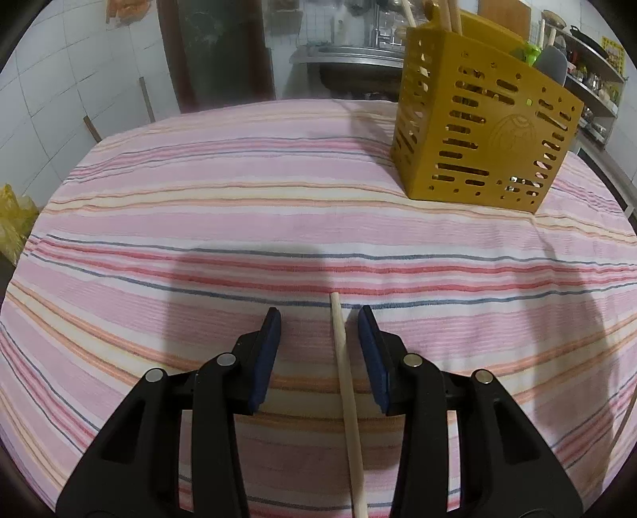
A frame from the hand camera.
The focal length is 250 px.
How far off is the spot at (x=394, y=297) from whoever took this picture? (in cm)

The depth is 13 centimeters.

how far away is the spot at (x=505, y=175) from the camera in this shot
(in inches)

I'd estimate 6 inches.

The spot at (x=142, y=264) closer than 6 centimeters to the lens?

Nope.

